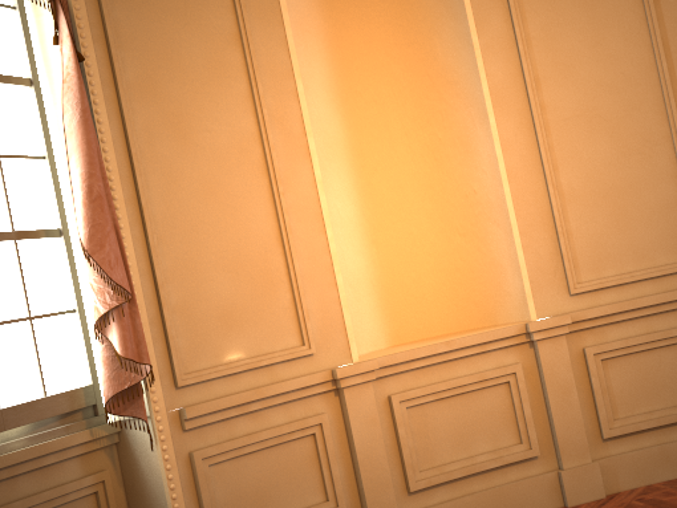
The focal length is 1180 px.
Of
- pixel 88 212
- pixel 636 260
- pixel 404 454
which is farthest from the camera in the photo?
pixel 636 260

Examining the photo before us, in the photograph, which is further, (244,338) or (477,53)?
(477,53)

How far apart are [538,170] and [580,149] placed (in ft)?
0.79

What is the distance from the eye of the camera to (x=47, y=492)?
14.7 ft

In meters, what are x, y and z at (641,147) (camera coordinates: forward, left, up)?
(5.70, -1.49, 0.52)

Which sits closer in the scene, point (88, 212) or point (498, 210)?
point (88, 212)

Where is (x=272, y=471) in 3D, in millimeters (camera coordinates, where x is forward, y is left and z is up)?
(5003, 275, -918)

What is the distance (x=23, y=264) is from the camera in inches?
179

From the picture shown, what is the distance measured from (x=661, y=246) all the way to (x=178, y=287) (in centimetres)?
239

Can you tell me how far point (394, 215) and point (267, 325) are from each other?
1.15 metres

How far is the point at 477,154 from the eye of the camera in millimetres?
5771

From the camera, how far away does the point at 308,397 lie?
5152 mm

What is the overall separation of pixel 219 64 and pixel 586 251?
77.7 inches

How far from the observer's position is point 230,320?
16.4ft

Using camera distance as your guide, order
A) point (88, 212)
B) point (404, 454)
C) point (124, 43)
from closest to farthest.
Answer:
point (88, 212) < point (124, 43) < point (404, 454)

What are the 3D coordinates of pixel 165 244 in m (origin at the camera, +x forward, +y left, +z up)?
(4.84, 0.71, 0.04)

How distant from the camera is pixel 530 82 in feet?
18.5

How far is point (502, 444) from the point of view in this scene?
18.1 ft

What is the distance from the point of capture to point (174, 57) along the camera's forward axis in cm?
501

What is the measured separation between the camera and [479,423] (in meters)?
5.50

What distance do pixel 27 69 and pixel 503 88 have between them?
2224 mm

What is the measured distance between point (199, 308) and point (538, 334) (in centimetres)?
165

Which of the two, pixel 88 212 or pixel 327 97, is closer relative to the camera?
pixel 88 212
